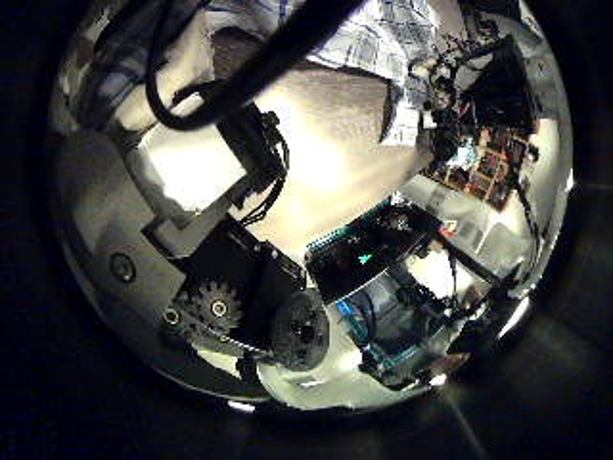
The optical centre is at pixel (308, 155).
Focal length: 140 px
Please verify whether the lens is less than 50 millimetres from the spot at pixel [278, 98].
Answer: no
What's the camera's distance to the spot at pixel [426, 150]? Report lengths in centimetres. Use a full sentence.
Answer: From the viewpoint of this photo, the spot at pixel [426, 150] is 28.4 centimetres away.
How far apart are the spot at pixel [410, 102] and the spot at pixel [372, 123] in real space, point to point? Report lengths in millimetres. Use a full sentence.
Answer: A string stretched from the spot at pixel [410, 102] to the spot at pixel [372, 123] would measure 96 millimetres.
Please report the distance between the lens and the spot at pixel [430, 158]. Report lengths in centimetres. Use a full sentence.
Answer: The spot at pixel [430, 158] lies at roughly 31.1 centimetres from the camera.
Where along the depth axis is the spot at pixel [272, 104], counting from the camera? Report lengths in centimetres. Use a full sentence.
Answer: In this image, the depth of the spot at pixel [272, 104] is roughly 12.5 centimetres.
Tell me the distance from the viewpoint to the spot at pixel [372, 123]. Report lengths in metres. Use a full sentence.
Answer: From where the picture was taken, the spot at pixel [372, 123] is about 0.181 metres away.
